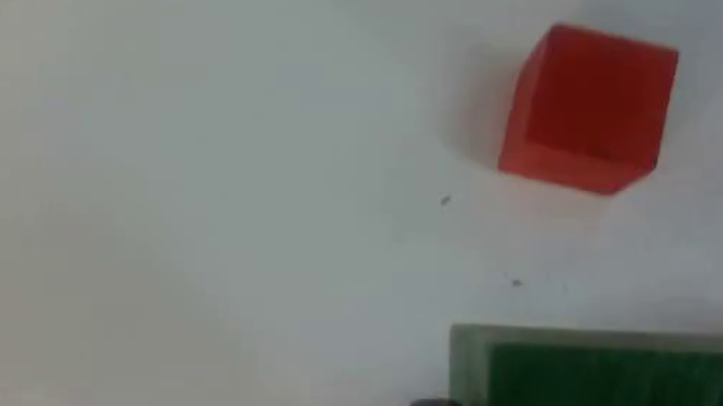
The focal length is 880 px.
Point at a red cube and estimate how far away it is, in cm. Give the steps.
Location: (589, 111)
Opposite edges: (571, 187), (606, 33)
Apparent size = sqrt((606 - 571)^2 + (187 - 33)^2) = 158 px
Physical size ≈ 6.3 cm
Depth = focal length * physical size / apparent size = 880 * 6.3 / 158 = 35.1 cm
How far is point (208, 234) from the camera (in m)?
0.37
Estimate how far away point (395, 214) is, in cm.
37.0
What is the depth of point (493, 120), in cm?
37.7
